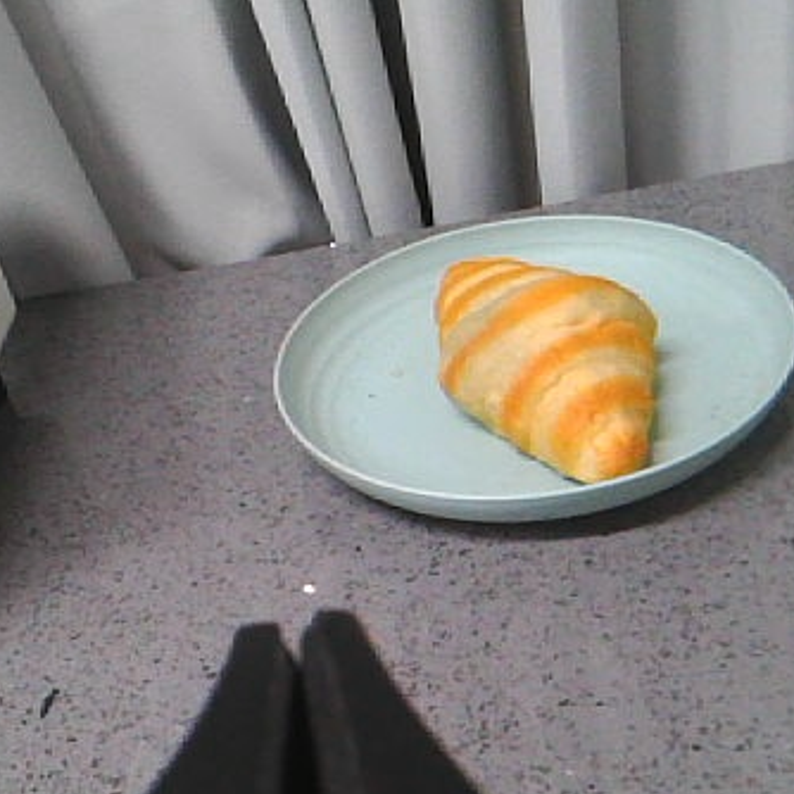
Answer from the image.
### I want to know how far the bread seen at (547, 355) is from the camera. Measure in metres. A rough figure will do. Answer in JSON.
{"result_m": 0.42}

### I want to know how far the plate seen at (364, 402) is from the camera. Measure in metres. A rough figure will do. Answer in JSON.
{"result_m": 0.49}

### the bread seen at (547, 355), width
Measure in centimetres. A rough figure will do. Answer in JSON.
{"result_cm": 8}

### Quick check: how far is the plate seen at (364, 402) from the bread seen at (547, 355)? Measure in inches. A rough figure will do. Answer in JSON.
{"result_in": 4}

